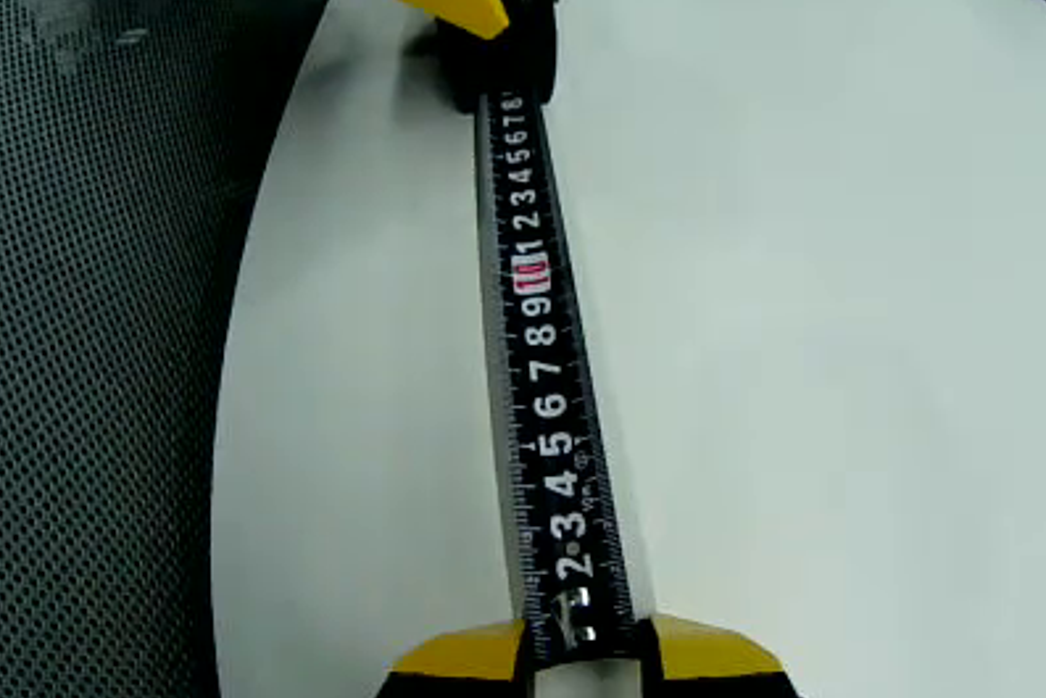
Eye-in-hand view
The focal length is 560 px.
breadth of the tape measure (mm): 26
